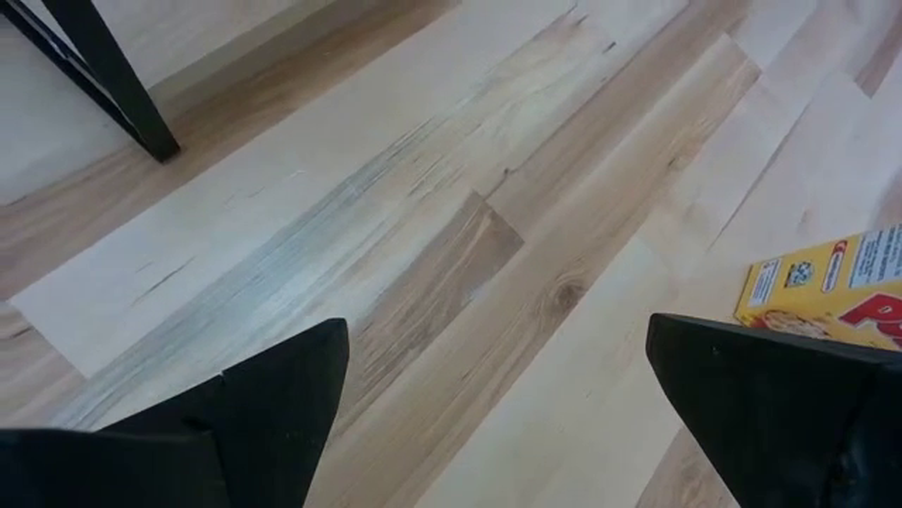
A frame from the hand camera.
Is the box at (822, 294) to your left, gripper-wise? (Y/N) N
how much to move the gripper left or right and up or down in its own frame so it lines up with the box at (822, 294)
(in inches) right 6.8 and down 1.5
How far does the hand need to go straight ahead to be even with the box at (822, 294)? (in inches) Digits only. 4.3
